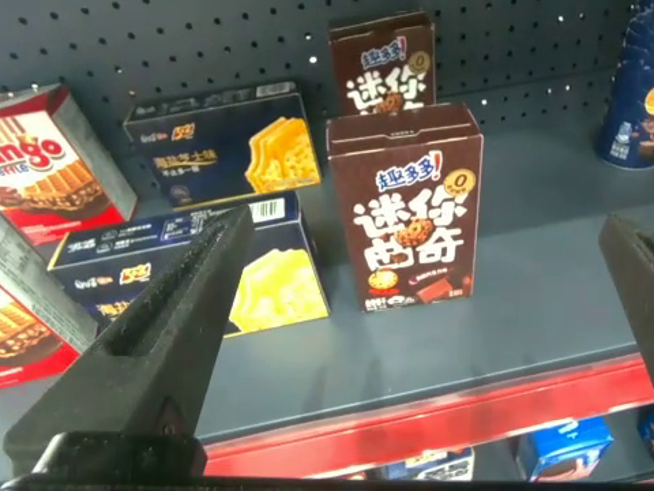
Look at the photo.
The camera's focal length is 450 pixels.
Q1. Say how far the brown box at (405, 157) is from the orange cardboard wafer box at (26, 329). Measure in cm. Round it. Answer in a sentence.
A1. The straight-line distance between the brown box at (405, 157) and the orange cardboard wafer box at (26, 329) is 29 cm.

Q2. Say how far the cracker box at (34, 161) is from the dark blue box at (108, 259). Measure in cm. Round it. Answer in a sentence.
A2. The straight-line distance between the cracker box at (34, 161) and the dark blue box at (108, 259) is 20 cm.

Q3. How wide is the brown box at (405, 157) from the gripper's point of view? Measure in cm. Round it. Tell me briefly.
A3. The width of the brown box at (405, 157) is 9 cm.

